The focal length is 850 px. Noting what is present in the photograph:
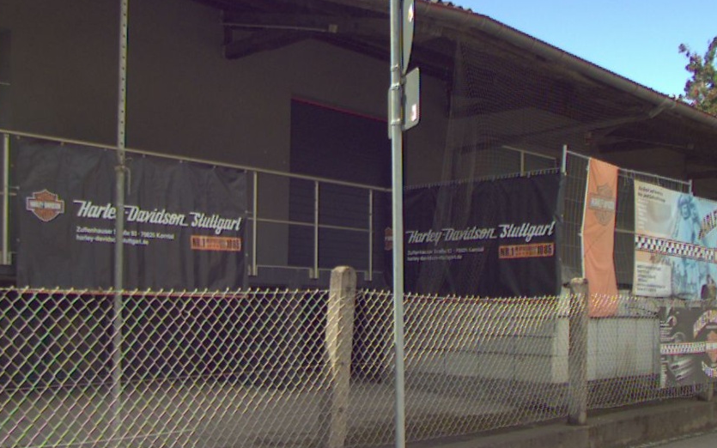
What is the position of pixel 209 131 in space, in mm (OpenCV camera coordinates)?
(-2012, -1186, 11372)

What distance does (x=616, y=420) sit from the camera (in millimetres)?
8065

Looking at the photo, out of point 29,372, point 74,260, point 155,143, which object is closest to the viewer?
point 74,260

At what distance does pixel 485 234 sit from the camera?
405 inches

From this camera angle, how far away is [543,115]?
1763cm

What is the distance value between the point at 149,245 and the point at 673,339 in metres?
5.39

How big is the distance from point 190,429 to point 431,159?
344 inches

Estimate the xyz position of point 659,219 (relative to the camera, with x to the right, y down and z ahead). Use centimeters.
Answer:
(383, -3, 1149)

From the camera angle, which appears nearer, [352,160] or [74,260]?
[74,260]

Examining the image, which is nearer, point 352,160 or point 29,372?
point 29,372

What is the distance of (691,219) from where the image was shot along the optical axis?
12.1m

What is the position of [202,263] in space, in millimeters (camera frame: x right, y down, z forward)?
(-1676, 398, 8990)

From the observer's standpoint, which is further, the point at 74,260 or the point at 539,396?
the point at 539,396

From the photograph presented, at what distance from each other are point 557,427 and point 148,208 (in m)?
4.43

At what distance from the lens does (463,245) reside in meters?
10.5

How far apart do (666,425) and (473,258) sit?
2.78 meters

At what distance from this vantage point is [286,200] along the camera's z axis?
40.3ft

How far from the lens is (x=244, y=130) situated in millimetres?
11767

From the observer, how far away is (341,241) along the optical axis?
13589 millimetres

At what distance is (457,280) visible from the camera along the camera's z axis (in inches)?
414

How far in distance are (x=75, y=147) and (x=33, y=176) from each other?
530mm

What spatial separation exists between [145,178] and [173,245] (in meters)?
0.73

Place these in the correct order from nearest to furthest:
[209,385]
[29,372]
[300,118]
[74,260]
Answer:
[74,260] < [29,372] < [209,385] < [300,118]
